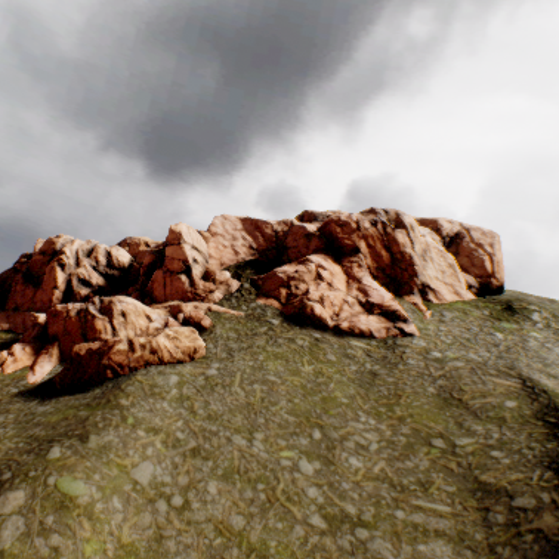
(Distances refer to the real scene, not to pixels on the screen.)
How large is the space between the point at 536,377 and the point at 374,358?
1149 centimetres

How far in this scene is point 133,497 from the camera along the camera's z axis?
869 inches

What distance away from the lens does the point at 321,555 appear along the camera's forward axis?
848 inches

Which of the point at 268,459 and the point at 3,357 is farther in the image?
the point at 3,357

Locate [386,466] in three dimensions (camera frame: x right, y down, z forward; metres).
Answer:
(5.73, 10.42, 28.04)

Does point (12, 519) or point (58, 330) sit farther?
point (58, 330)

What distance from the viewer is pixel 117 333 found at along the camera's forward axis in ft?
135

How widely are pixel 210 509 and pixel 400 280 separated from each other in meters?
37.5

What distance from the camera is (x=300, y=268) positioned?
166 feet

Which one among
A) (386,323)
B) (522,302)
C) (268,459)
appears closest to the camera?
(268,459)

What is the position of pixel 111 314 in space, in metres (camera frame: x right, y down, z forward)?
(-15.42, 3.22, 41.52)

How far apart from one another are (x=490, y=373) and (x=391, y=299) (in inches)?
462

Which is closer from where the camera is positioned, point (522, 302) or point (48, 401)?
point (48, 401)

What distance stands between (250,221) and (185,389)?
3243 cm

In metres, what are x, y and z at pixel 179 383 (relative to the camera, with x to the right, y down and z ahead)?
(-6.95, 7.14, 31.91)

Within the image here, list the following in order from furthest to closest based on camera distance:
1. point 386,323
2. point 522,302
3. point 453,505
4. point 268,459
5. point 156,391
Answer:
point 522,302, point 386,323, point 156,391, point 268,459, point 453,505

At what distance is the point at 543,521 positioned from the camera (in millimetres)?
22768

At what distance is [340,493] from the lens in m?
25.4

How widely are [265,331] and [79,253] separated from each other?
85.3ft

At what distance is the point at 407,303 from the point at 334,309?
10317mm

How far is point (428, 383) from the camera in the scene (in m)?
37.9

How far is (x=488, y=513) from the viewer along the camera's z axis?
79.6 ft

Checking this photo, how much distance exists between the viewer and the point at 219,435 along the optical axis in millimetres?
27970
